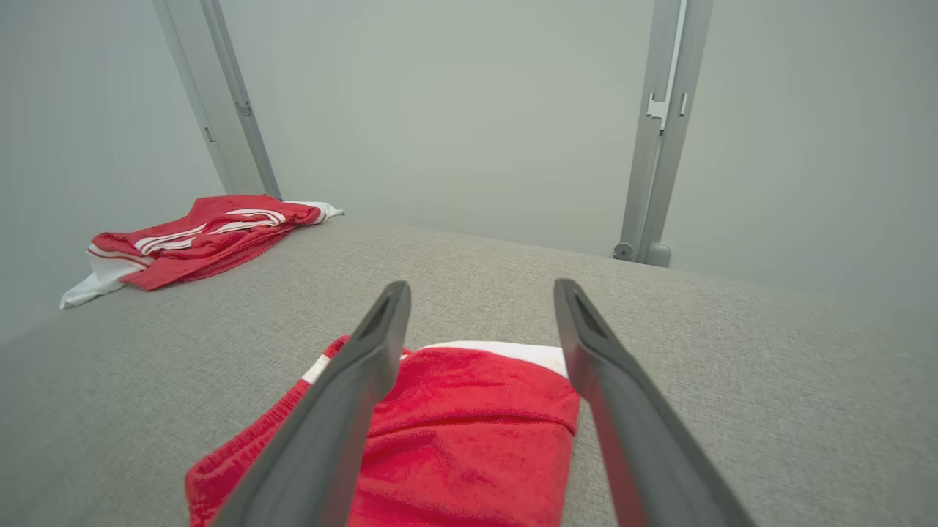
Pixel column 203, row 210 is 3.4 cm above the table.
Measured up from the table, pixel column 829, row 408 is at 0.0 cm.
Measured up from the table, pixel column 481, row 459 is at 4.1 cm.
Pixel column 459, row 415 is 4.5 cm above the table.
